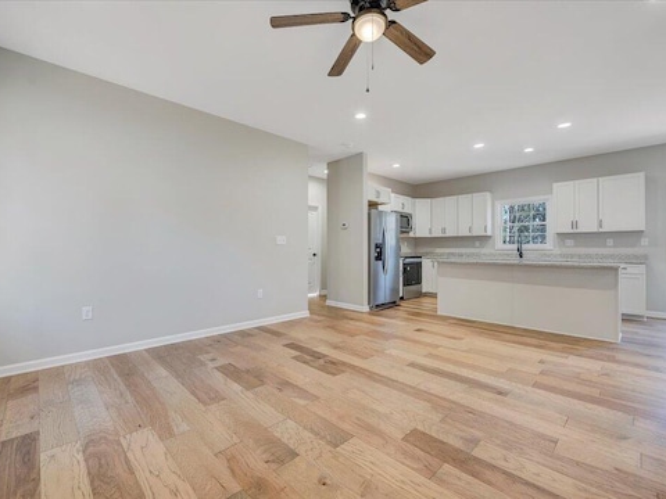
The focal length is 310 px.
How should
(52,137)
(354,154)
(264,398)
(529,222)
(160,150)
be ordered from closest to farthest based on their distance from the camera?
(264,398)
(52,137)
(160,150)
(354,154)
(529,222)

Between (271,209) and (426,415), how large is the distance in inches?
127

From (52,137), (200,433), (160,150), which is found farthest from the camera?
(160,150)

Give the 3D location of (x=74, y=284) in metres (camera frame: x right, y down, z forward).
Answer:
(-2.41, 0.33, 2.78)

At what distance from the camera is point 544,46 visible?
102 inches

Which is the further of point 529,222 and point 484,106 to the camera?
point 529,222

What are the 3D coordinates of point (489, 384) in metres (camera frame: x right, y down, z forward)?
(1.20, 1.05, 2.48)

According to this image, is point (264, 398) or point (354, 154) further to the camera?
point (354, 154)

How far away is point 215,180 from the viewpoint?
12.4ft

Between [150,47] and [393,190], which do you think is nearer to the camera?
[150,47]

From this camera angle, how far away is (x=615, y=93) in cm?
338

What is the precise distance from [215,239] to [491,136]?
4130 millimetres

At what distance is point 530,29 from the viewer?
2.40m

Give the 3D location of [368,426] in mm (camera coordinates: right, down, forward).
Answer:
(204, 1055, 1876)

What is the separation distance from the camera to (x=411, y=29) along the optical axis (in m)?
2.38

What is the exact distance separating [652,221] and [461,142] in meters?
3.27

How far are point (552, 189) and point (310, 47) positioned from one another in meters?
5.44

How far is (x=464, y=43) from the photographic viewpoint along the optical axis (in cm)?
255

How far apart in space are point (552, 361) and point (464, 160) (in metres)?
3.96

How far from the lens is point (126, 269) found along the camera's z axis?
3090 mm

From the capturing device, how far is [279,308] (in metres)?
4.47

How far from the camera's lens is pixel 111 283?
299 centimetres

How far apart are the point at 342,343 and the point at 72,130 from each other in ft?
11.1
